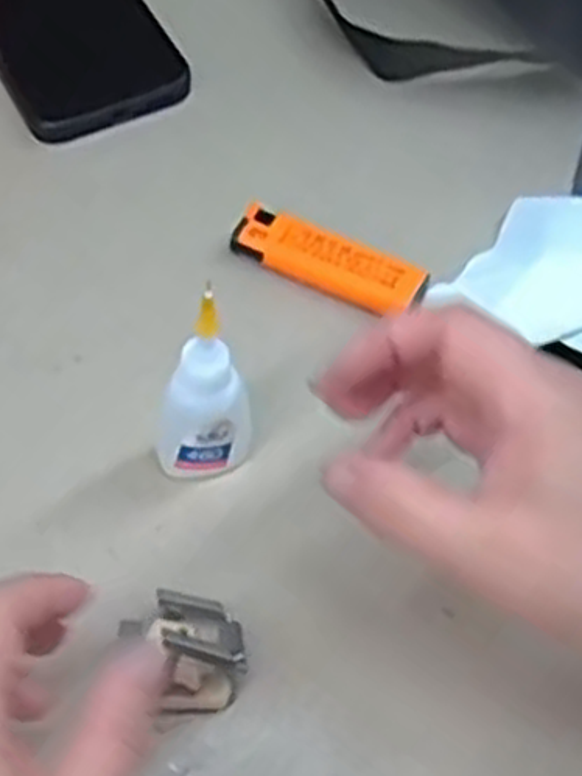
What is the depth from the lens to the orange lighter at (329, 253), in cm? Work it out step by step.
Edges: (236, 225), (418, 299)
True size across the line of sight ~ 8.0 cm
Size in the image = sqrt((418 - 236)**2 + (299 - 225)**2) = 196 px
Focal length ~ 1080 px
Depth = focal length * true size / size in the image = 1080 * 8.0 / 196 = 44.1 cm
